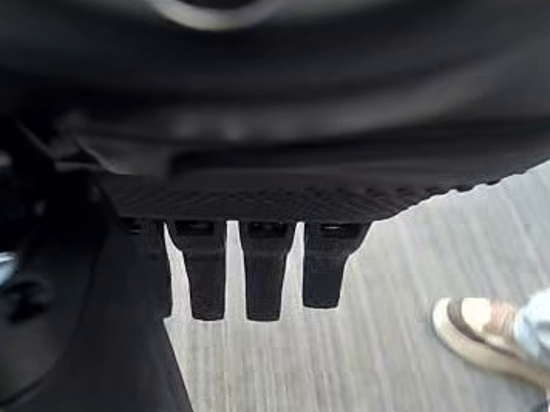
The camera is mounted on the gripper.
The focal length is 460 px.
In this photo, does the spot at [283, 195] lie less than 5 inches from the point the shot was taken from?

Yes.

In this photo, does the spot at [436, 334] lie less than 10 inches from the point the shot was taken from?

No.

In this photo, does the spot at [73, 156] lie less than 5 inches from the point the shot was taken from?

Yes.

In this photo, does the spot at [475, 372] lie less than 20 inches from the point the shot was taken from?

No.

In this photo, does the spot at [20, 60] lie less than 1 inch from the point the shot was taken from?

No.

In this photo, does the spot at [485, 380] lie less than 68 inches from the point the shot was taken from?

Yes.

